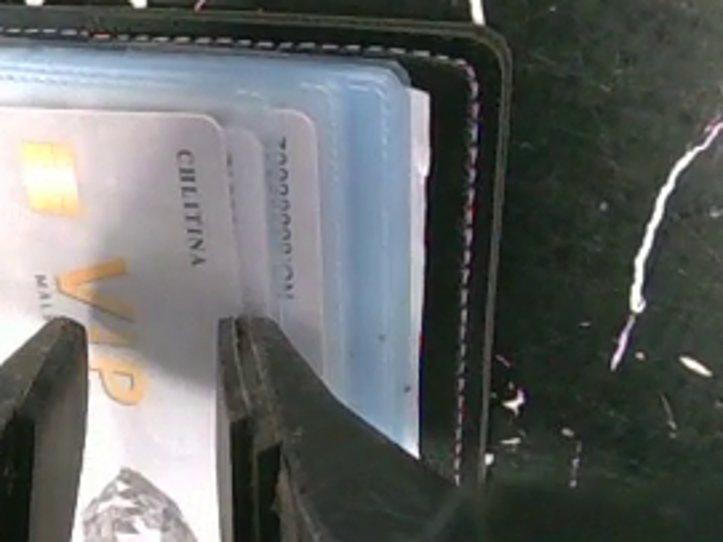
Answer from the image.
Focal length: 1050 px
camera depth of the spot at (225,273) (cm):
14.8
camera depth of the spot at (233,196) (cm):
14.2
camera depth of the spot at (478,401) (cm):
16.3
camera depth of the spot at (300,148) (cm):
13.6
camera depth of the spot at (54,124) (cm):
14.2
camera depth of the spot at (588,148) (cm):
13.9
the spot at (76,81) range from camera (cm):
14.1
